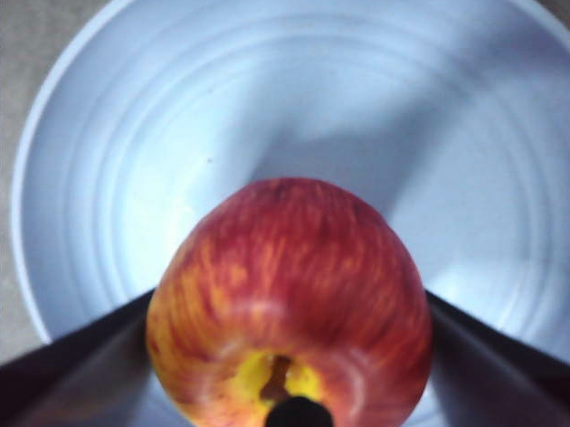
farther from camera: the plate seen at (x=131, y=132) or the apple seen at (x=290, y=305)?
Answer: plate
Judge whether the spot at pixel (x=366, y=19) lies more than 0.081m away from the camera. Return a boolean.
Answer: true
